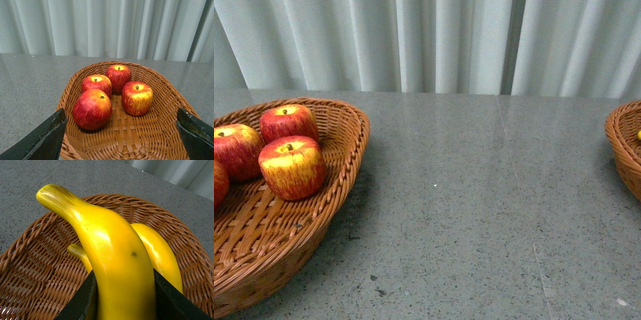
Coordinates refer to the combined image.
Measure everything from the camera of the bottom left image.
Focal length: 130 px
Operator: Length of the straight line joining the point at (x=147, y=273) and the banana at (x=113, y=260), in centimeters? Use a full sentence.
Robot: From the point at (x=147, y=273) to the banana at (x=113, y=260) it is 2.2 cm.
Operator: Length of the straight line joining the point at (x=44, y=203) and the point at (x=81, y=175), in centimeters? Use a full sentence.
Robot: From the point at (x=44, y=203) to the point at (x=81, y=175) it is 26.8 cm.
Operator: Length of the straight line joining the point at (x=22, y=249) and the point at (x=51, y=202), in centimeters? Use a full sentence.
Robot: From the point at (x=22, y=249) to the point at (x=51, y=202) it is 9.9 cm.
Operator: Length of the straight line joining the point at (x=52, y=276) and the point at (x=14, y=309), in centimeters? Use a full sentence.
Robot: From the point at (x=52, y=276) to the point at (x=14, y=309) it is 5.7 cm.
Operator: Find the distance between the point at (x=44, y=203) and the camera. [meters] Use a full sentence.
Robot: The point at (x=44, y=203) lies at roughly 0.091 m from the camera.
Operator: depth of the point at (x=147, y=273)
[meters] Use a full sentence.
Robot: From the lens, the point at (x=147, y=273) is about 0.077 m away.
